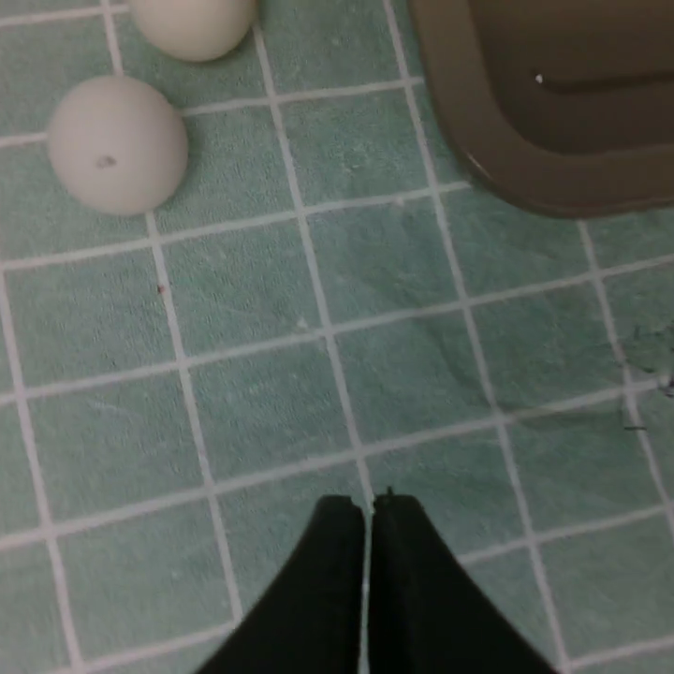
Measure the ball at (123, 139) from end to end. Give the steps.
Physical size ≈ 3.9 cm
Edge pixels: (70, 193), (165, 98)
Apparent size = sqrt((165 - 70)^2 + (193 - 98)^2) = 134 px
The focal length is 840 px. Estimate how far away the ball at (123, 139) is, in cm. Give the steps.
Distance = focal length * physical size / apparent size = 840 * 3.9 / 134 = 24.4 cm
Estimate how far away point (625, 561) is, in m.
0.27
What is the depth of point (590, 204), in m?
0.20
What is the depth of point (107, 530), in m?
0.25
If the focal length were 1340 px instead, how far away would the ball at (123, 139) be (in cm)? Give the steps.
Distance = focal length * physical size / apparent size = 1340 * 3.9 / 134 = 39.0 cm
